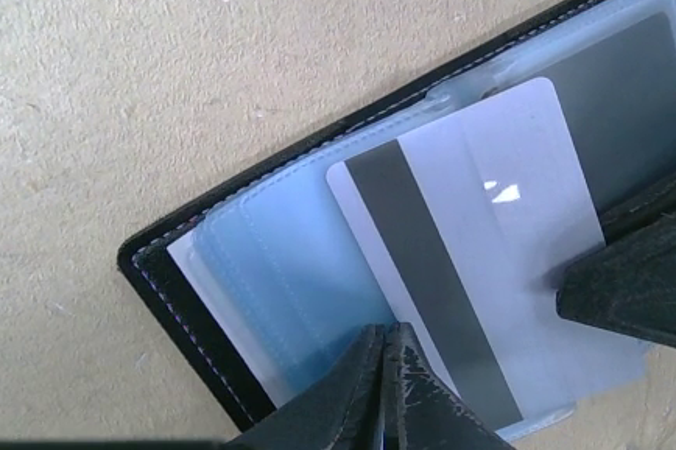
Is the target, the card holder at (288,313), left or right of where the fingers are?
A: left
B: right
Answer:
A
